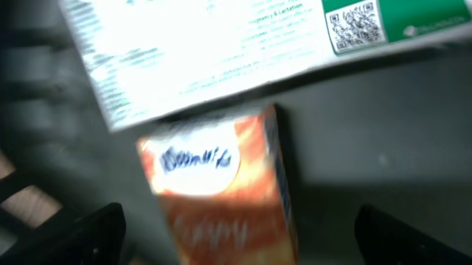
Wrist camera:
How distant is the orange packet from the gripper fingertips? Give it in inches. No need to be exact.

1

